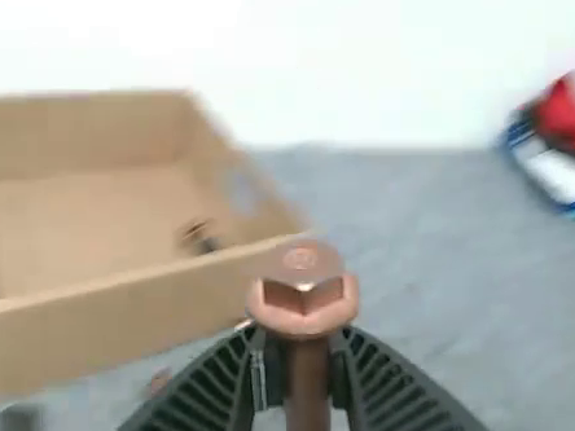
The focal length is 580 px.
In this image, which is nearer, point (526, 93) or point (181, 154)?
point (181, 154)

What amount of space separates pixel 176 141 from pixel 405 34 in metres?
0.241

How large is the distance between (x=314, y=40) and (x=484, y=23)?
18.9 cm

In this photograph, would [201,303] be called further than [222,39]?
No

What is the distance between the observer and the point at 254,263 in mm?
350

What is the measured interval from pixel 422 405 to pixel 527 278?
45.9cm

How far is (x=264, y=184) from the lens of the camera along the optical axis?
1.312ft

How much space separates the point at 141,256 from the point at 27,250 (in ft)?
0.229

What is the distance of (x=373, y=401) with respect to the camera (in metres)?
0.100

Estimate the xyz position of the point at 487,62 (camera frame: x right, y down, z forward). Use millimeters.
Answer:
(214, -163, 616)

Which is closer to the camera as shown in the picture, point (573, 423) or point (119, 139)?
point (573, 423)

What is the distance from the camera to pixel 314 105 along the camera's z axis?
1.865ft

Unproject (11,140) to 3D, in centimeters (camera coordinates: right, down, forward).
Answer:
(-19.1, -5.2, 42.8)

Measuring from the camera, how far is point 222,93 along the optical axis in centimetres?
52.5

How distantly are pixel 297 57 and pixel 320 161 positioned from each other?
108 millimetres

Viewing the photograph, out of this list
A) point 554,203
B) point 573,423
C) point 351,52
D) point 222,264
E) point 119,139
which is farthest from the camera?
point 554,203

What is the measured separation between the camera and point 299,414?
0.127m

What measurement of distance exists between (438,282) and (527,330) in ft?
0.262

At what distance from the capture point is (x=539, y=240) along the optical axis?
1.875 feet

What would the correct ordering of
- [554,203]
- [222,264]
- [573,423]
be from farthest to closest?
[554,203]
[573,423]
[222,264]

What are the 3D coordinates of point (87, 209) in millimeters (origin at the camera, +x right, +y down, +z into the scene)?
(-144, -4, 439)

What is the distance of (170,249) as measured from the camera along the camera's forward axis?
42.5 cm

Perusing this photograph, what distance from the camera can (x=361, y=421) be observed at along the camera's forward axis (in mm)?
97
